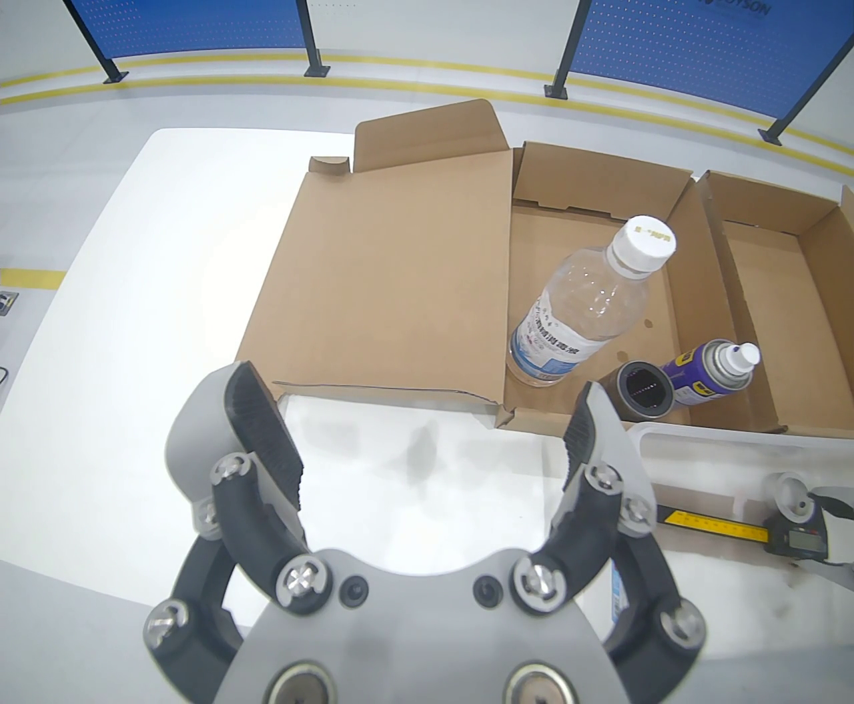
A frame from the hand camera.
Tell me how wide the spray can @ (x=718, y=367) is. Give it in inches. 1.7 in
